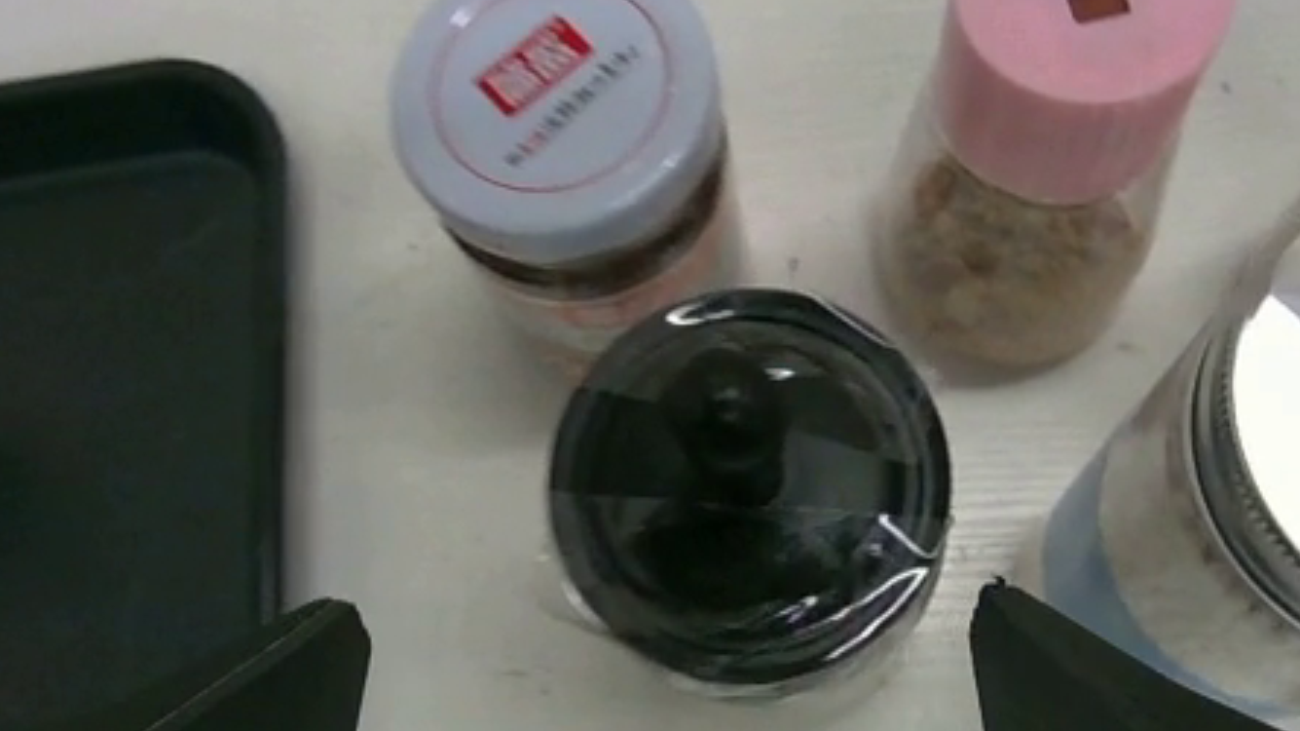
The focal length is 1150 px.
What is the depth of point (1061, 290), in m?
0.248
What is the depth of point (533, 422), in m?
0.295
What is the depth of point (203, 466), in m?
0.299
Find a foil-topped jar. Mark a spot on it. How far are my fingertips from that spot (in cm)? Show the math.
Where the fingertips would meet: pixel (664, 621), depth ≈ 14.9 cm
Foil-topped jar: pixel (752, 463), depth ≈ 14.7 cm
Ahead = object depth − fingertip depth = 14.7 − 14.9 = -0.2 cm
Right of the fingertips ≈ 1.1 cm
Down from the fingertips ≈ -2.0 cm
Straight-line distance = √(ahead² + right² + down²) = √((-0.2)² + 1.1² + (-2.0)²) = 2.3 cm
